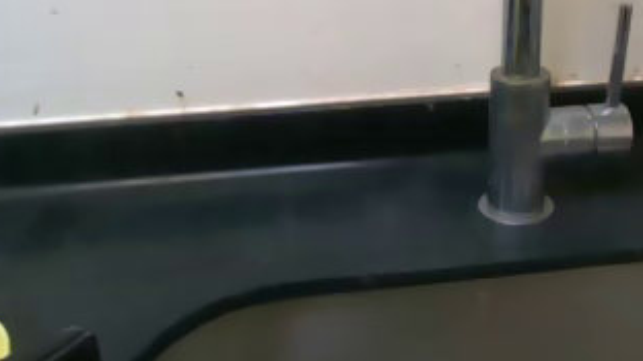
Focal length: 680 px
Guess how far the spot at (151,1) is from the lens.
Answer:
460 mm.
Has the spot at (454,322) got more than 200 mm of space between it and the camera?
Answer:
yes
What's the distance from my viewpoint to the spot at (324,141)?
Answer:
About 449 mm from the camera.
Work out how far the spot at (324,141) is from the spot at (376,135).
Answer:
Looks like 34 mm.
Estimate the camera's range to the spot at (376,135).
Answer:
About 443 mm.
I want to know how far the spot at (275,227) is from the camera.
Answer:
Looks like 391 mm.
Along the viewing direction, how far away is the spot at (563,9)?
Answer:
It's roughly 423 mm from the lens.
